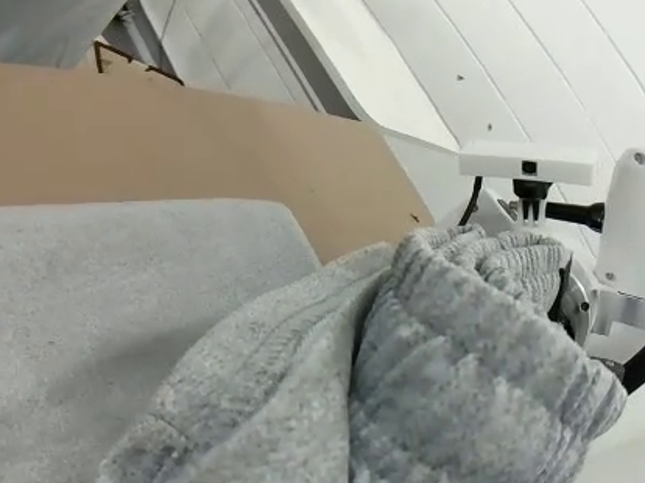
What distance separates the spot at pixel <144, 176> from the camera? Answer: 28.2 cm.
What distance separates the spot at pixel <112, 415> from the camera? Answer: 19.2 cm.
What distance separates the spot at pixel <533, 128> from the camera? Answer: 155.1 cm.
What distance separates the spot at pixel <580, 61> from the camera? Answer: 147.7 cm.
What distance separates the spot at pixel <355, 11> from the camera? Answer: 116.8 cm.
